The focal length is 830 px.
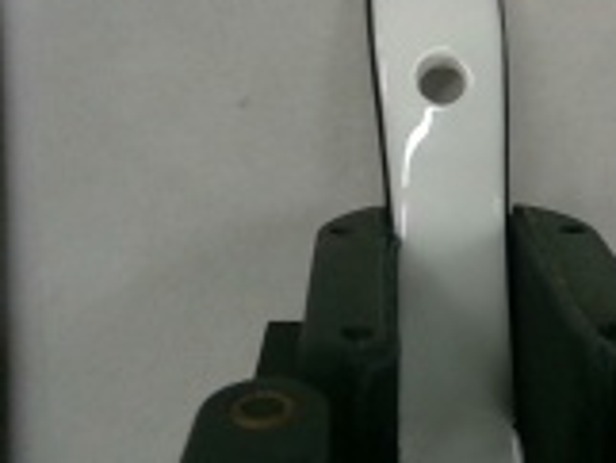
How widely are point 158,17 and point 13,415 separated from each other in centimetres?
5.6

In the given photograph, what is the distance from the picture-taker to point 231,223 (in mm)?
111

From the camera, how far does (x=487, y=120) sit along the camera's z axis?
0.092 meters

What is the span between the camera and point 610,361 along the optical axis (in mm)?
67

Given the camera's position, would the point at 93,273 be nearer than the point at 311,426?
No

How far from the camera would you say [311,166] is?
11.0 cm

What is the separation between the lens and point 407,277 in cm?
9.0

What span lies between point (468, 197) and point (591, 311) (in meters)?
0.023

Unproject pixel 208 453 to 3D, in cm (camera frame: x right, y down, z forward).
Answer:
(-0.7, 1.6, 6.2)

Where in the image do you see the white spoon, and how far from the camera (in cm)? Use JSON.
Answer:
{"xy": [438, 86], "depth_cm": 9.4}

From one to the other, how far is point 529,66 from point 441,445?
1.98 inches

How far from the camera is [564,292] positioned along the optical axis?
0.248 feet

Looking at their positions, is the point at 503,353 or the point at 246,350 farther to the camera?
the point at 246,350

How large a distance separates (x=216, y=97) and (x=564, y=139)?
4.7 cm

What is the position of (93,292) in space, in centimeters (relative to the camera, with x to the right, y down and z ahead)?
(-2.8, 0.8, 11.2)

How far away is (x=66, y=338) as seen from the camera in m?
0.112

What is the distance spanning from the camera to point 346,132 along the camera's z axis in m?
0.108
